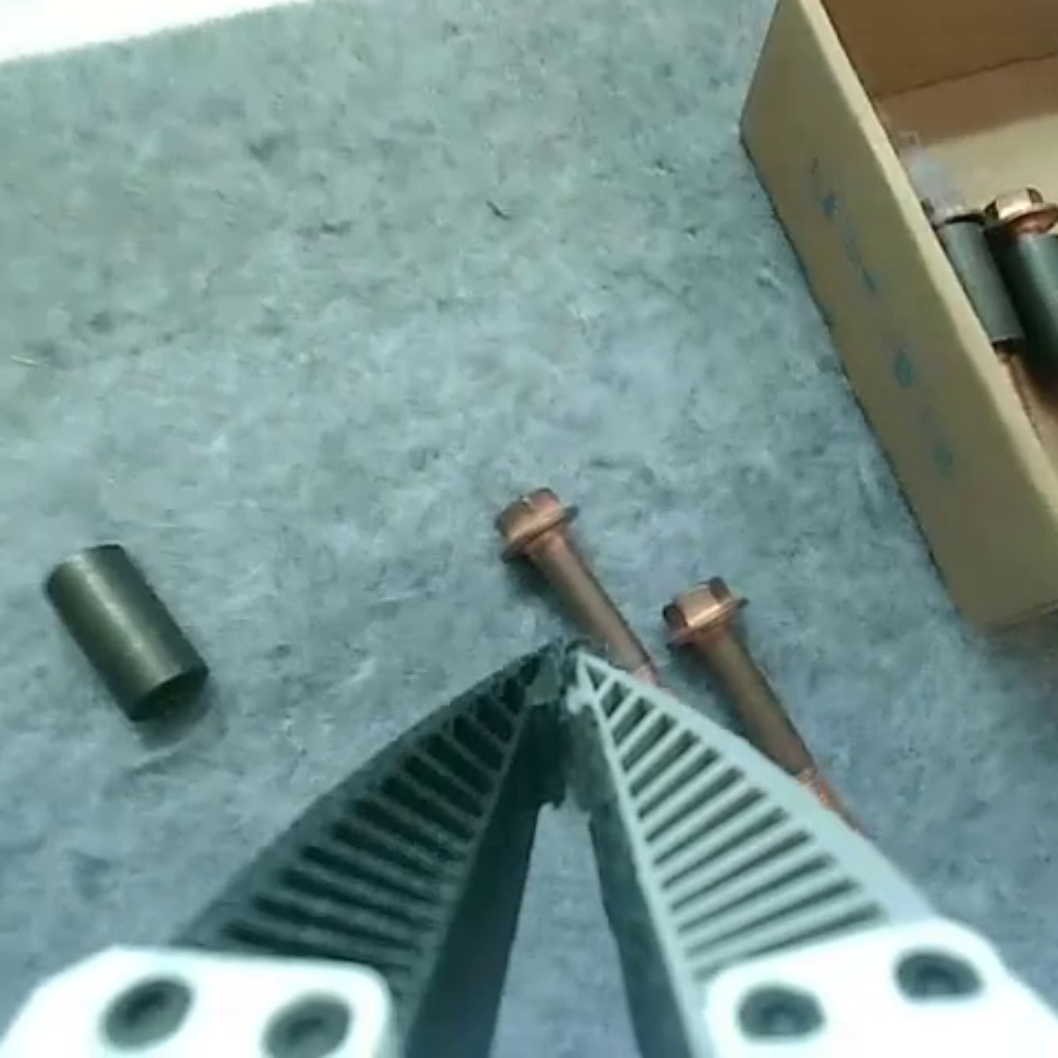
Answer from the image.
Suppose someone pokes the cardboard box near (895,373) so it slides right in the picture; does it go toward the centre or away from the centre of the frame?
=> away from the centre
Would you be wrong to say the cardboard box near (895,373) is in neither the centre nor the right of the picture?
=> yes
